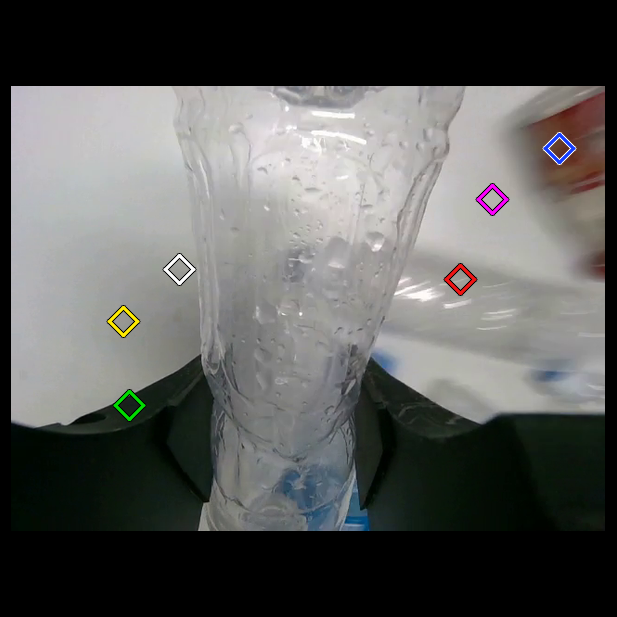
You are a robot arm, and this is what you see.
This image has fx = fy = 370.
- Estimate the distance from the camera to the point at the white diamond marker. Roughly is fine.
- Estimated at 10 inches.
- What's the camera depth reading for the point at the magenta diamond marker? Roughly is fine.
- Its depth is about 11 inches.
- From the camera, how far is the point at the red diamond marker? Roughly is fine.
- Looks like 11 inches.
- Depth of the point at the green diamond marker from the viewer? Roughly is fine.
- Approximately 3 inches.
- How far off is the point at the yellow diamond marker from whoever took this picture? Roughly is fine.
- Somewhere near 11 inches.
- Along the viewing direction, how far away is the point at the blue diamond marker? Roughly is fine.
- About 10 inches.
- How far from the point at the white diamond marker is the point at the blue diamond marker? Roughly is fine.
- 11 inches or so.
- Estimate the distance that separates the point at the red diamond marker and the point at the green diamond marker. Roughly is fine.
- Approximately 11 inches.
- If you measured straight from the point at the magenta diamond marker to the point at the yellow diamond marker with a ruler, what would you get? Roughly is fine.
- Somewhere around 12 inches.
